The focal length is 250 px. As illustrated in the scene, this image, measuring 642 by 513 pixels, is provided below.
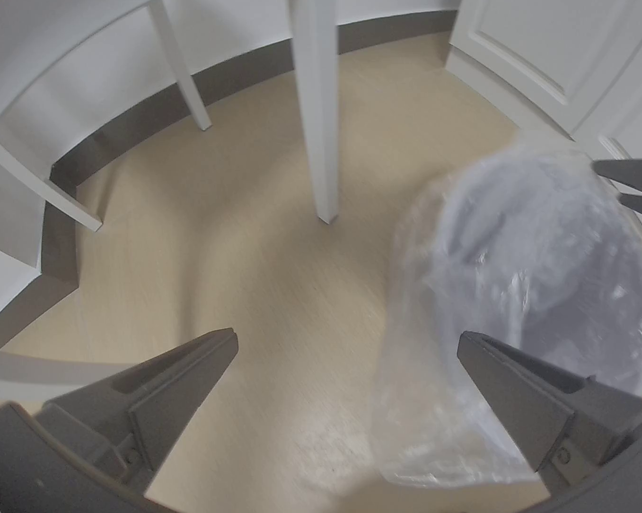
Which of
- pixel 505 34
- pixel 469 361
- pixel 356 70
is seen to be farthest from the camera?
pixel 356 70

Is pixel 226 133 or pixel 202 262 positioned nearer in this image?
pixel 202 262

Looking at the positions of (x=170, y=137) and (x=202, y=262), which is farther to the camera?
(x=170, y=137)

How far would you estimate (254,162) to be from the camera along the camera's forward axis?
44.5 cm

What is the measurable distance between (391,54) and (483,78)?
0.903 feet

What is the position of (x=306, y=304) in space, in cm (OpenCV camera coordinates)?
(-2.1, 7.1, 36.4)

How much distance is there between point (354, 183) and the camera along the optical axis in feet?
1.374

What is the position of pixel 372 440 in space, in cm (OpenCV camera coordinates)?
(6.4, 25.7, 29.9)

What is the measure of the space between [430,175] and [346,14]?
1.760 feet

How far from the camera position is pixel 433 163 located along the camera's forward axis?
0.424 meters

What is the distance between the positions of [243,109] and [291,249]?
1.198 ft

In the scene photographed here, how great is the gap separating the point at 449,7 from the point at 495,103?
47.3 centimetres

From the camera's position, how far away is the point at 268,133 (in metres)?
0.465

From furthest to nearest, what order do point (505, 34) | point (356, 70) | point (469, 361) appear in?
1. point (356, 70)
2. point (505, 34)
3. point (469, 361)

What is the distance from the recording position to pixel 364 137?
44.8cm

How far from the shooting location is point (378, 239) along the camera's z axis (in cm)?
38.7

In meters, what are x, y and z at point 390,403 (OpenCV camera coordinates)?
(0.091, 0.208, 0.313)

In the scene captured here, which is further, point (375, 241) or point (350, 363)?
point (375, 241)

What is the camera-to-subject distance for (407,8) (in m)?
0.494

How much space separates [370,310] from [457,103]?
53.6 centimetres

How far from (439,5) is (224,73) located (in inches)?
29.85

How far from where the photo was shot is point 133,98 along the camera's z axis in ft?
1.293

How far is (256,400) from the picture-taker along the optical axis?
0.326 metres
